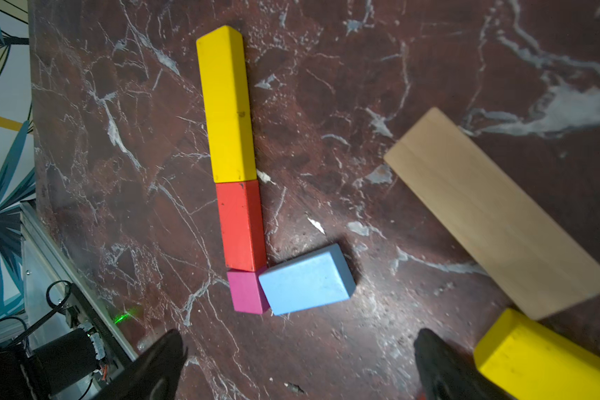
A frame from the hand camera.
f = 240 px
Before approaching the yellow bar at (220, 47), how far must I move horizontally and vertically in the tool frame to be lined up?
left by 2.0 in, then up by 4.1 in
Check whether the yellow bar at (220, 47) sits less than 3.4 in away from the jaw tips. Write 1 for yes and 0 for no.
0
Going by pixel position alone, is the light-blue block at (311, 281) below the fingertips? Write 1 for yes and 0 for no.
0
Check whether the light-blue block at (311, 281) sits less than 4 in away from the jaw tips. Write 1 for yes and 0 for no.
1
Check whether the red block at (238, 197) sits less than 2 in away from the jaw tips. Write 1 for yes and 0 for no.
0
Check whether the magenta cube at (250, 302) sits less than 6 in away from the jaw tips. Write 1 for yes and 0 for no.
1
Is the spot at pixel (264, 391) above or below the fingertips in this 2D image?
below
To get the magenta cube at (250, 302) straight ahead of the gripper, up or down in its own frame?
down
